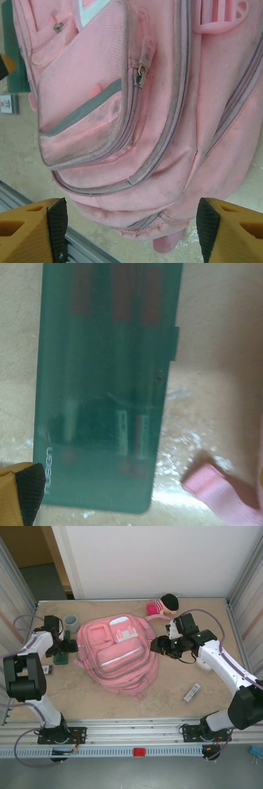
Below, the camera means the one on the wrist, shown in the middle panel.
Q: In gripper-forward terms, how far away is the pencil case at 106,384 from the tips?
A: For the fingertips to be even with the pencil case at 106,384, the arm must advance 0.038 m.
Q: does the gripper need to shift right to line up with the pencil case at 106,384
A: No
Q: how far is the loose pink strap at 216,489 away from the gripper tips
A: The Euclidean distance from the gripper fingertips to the loose pink strap at 216,489 is 0.075 m.
